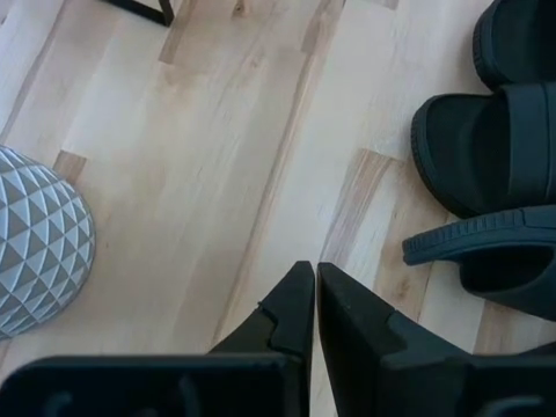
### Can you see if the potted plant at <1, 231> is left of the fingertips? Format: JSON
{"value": true}

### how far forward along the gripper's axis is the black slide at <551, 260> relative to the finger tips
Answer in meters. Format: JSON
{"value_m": 0.084}

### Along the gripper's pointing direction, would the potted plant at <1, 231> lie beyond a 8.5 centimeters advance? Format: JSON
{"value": false}

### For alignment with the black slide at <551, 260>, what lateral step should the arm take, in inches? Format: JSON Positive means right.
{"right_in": 5.3}

